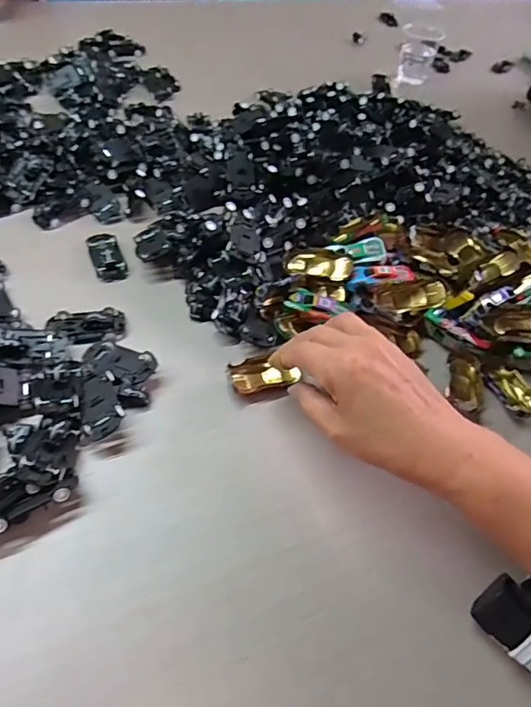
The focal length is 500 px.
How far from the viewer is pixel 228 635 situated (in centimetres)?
30.1

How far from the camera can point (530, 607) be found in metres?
0.28

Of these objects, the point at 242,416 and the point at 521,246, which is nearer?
the point at 242,416

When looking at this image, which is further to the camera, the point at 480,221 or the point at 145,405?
the point at 480,221

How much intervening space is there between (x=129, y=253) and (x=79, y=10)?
936 mm

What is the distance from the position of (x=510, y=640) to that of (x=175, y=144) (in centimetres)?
56.1

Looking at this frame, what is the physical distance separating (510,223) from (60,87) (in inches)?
24.30

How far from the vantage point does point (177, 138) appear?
588 mm

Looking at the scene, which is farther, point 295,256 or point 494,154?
point 494,154

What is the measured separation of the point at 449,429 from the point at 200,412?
0.19 meters

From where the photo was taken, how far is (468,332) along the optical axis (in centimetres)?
43.7

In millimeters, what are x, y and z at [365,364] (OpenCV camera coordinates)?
(61, 6, 308)

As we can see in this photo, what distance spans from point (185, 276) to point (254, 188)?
0.15m

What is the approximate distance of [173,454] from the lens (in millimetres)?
372

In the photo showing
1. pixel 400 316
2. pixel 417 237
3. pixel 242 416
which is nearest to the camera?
pixel 242 416

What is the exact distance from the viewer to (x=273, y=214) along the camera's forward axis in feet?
1.73

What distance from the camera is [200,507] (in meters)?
0.35

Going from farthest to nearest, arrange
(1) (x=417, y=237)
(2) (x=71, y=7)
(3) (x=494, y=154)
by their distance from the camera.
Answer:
1. (2) (x=71, y=7)
2. (3) (x=494, y=154)
3. (1) (x=417, y=237)

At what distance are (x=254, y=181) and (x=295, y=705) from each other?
0.48 m

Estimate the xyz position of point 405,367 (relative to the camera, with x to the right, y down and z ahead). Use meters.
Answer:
(0.089, 0.009, 0.318)

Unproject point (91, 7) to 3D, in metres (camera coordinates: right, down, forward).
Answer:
(-0.387, -0.772, 1.116)

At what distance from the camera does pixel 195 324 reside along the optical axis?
0.45m

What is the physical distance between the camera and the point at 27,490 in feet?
1.05
